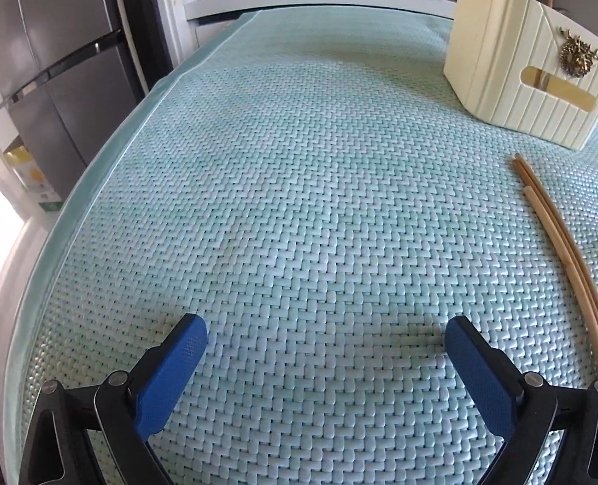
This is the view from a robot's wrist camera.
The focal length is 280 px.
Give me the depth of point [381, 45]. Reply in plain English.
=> Seen from the camera, point [381, 45] lies at a depth of 30.7 cm.
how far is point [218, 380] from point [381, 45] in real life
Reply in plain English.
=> From point [381, 45] to point [218, 380] it is 40.7 cm.
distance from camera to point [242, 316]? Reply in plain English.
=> Along the camera's viewing axis, point [242, 316] is 12.0 cm out.
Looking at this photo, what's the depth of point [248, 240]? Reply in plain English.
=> The z-distance from the camera to point [248, 240] is 14.3 cm.
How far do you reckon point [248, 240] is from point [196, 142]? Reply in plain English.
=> The distance of point [248, 240] from point [196, 142] is about 10.7 cm.
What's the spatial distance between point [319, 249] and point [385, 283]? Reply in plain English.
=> Measured in 3D, the distance from point [319, 249] to point [385, 283] is 3.5 cm.
